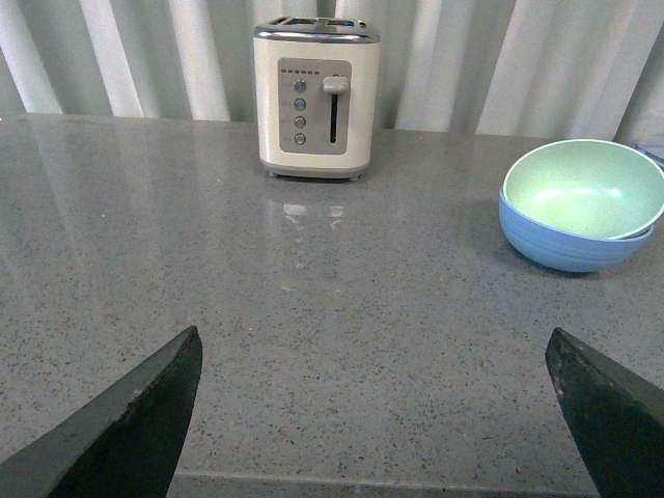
Which is farther away in this picture, the spot at (x=129, y=21) or the spot at (x=202, y=227)? The spot at (x=129, y=21)
Which is farther away in this picture, the spot at (x=427, y=400) or the spot at (x=423, y=107)? The spot at (x=423, y=107)
Which is farther away in this picture, the spot at (x=16, y=374) or the spot at (x=452, y=275)? The spot at (x=452, y=275)
So how far away from us is the spot at (x=111, y=441) in this picture? 2.6 in
How long would a straight line from the spot at (x=202, y=227) to the spot at (x=111, y=441) be? 15.7 in
I'm wondering how far the spot at (x=423, y=107) is from the spot at (x=129, y=21). 21.2 in
